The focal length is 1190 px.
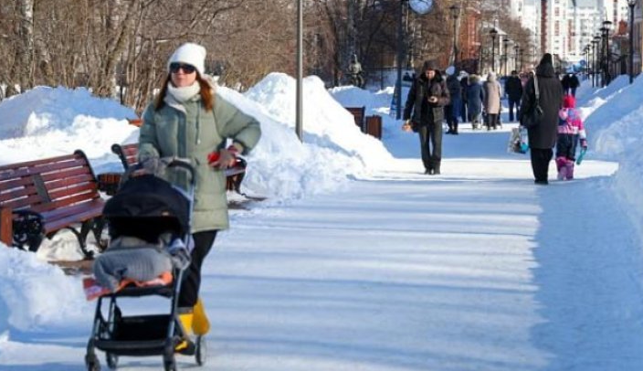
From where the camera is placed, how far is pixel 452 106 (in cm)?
3112

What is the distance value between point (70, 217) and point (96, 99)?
46.0ft

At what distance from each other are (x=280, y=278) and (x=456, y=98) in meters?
24.9

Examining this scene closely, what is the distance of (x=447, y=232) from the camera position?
11.6 m

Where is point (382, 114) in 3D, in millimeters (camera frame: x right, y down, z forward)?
(1869, -2178, 36423)

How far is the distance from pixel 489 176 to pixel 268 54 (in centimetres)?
2313

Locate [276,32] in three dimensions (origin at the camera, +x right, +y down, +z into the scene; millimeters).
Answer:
(-1567, -5303, 41056)

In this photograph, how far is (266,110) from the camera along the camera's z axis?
22.3 m

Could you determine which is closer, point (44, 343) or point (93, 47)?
point (44, 343)

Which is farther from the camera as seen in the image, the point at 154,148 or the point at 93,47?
the point at 93,47

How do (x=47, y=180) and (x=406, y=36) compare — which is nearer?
(x=47, y=180)

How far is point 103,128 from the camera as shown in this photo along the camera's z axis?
1946 cm

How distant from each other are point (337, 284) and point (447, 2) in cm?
6121

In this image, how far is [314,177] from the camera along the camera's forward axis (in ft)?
52.5

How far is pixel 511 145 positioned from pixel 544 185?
303 inches

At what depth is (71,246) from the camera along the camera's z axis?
10.4 meters

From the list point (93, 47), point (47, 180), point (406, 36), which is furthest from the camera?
point (406, 36)

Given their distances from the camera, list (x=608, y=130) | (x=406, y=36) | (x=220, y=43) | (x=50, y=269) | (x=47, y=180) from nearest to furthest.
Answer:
(x=50, y=269)
(x=47, y=180)
(x=608, y=130)
(x=220, y=43)
(x=406, y=36)

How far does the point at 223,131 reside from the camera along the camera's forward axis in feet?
21.5

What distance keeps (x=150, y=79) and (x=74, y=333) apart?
26.5 metres

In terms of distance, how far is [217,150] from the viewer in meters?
6.53

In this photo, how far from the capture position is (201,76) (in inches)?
253

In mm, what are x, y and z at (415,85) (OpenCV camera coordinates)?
(1476, -1576, 18652)
